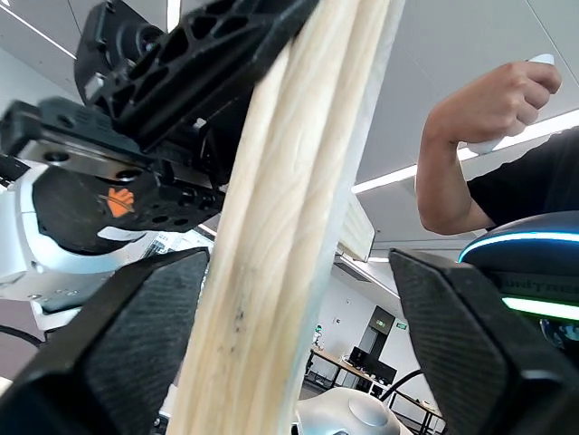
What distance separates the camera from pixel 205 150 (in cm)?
11.6

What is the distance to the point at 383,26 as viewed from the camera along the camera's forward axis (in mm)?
79

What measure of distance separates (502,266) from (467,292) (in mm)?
132

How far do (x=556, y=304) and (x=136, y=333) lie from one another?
0.20 meters

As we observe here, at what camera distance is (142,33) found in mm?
116

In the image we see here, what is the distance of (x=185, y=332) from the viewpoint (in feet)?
0.28

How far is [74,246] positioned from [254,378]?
0.10 meters

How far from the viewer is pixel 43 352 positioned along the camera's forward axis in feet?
0.15

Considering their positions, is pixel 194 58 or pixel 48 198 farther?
pixel 48 198

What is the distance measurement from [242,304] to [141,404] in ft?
0.11

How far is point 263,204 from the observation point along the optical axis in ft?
0.27

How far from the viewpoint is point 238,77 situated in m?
0.08

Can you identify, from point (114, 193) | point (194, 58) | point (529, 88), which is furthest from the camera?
point (529, 88)

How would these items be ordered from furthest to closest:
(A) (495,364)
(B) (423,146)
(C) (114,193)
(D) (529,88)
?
(B) (423,146)
(D) (529,88)
(C) (114,193)
(A) (495,364)

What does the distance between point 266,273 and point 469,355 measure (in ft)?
0.18

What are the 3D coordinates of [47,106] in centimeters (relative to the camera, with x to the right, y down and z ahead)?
(-6.4, -3.4, 7.0)

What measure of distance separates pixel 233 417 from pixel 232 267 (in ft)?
0.15

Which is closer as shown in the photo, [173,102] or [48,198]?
[173,102]

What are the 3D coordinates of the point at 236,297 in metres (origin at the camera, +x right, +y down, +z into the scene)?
(-0.018, 0.019, 0.086)

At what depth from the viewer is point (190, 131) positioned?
11.5 cm

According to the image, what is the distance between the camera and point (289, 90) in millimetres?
81

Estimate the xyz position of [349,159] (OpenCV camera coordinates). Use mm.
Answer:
(16, -23, 81)

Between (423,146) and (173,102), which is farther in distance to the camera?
(423,146)
